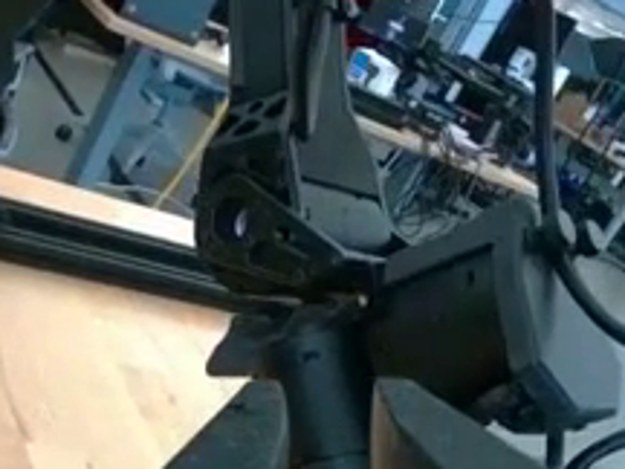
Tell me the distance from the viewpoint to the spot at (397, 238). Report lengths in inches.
It's roughly 14.9 in from the lens.
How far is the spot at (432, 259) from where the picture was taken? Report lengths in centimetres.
About 33.0 cm from the camera.
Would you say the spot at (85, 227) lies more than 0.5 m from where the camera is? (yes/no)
Yes
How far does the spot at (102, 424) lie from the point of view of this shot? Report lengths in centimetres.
I'd estimate 56.5 cm.
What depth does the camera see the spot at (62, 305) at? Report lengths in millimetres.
Around 679 mm.
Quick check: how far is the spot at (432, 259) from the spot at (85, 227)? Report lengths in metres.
That's roughly 0.503 m.
